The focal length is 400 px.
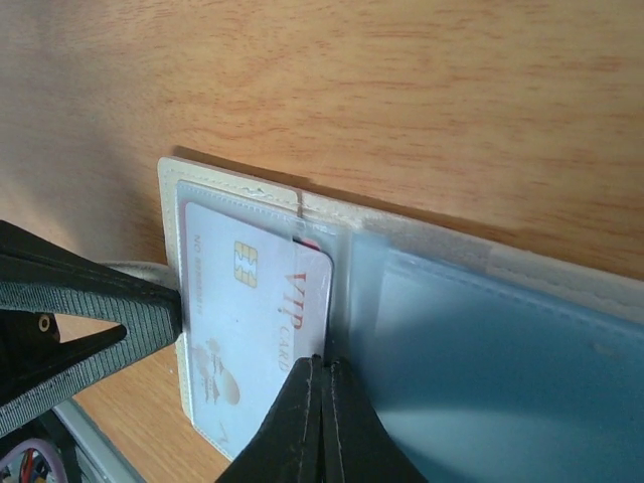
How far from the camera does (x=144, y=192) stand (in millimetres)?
142

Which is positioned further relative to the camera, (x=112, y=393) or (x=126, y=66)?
(x=112, y=393)

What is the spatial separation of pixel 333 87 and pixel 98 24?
0.10 meters

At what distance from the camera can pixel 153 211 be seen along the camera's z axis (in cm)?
14.1

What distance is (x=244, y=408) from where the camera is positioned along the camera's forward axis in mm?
123

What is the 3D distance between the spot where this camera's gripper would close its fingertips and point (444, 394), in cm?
3.0

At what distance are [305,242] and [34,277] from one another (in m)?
0.08

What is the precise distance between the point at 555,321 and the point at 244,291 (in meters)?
0.07

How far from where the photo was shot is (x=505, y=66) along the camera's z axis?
0.198ft

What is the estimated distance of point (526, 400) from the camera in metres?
0.07

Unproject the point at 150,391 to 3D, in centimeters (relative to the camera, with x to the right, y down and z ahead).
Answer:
(-8.1, 7.3, 18.8)

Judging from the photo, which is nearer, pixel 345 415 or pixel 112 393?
pixel 345 415

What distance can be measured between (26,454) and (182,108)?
37.8cm

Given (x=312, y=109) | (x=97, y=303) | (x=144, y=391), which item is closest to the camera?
(x=312, y=109)

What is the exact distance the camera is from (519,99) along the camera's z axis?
0.06m

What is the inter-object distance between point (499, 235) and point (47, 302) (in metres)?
0.12

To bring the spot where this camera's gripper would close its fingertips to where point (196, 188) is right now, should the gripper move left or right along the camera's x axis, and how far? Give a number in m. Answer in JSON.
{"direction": "left", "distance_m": 0.036}

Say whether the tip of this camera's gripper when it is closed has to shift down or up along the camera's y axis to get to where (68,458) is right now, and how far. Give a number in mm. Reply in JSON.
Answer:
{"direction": "down", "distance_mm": 141}

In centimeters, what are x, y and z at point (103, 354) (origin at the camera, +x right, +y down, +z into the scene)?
(-6.9, 3.7, 12.5)

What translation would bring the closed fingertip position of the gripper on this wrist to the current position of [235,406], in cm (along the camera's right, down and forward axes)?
(-2.7, 2.0, 3.1)

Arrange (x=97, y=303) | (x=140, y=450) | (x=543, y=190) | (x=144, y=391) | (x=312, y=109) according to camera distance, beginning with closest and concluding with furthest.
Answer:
(x=543, y=190) < (x=312, y=109) < (x=97, y=303) < (x=144, y=391) < (x=140, y=450)

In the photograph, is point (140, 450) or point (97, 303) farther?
point (140, 450)

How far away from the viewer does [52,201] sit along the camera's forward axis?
210 mm

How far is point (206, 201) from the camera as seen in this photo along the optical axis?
11.3 cm

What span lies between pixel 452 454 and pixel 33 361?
13.2 cm

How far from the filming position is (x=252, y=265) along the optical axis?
106 millimetres

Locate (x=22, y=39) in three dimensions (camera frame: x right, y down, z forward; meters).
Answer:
(-0.137, -0.092, 0.181)
